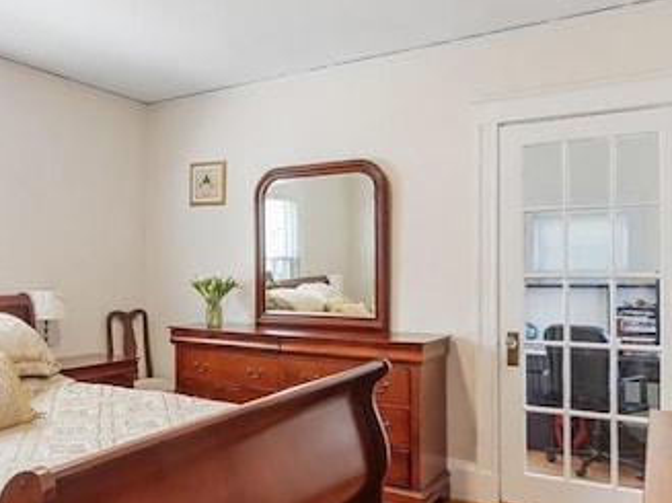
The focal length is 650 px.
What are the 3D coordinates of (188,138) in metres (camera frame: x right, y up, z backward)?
(-1.08, 0.82, -4.57)

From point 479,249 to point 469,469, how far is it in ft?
3.96

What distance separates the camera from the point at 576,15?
339 cm

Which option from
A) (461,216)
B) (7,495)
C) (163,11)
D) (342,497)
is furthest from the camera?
(461,216)

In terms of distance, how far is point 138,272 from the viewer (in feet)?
15.3

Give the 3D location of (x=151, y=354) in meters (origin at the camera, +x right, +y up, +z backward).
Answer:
(-1.38, -0.76, -4.63)

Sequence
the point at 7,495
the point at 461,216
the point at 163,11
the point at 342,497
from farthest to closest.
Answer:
the point at 461,216, the point at 163,11, the point at 342,497, the point at 7,495

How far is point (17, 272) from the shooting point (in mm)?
3694

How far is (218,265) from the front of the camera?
4436 millimetres

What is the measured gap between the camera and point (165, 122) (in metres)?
4.67

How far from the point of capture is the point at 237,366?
3.82 meters

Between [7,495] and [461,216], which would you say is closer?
[7,495]

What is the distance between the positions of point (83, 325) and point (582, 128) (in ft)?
10.5

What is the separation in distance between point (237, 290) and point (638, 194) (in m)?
2.43

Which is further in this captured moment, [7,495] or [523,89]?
[523,89]

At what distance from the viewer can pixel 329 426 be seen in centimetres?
245

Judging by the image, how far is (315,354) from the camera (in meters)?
3.60

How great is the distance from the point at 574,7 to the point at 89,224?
123 inches

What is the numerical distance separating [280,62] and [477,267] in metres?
1.69

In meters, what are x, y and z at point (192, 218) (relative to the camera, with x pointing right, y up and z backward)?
(-1.04, 0.23, -4.54)

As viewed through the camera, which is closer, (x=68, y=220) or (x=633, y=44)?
(x=633, y=44)

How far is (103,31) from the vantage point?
3.31 m

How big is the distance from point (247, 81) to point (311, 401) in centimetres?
264
